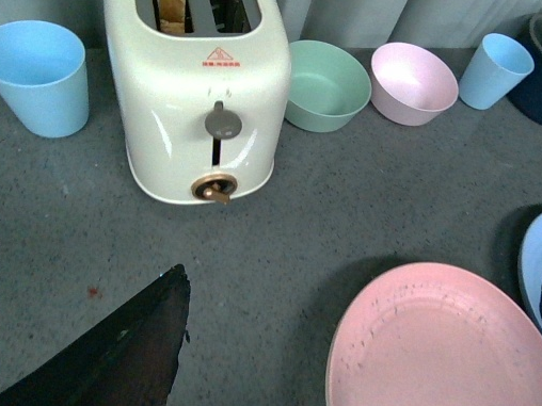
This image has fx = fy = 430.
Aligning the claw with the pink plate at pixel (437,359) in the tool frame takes 95 mm to the right and 257 mm down.
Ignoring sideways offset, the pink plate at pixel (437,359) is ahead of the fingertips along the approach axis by 182 mm.
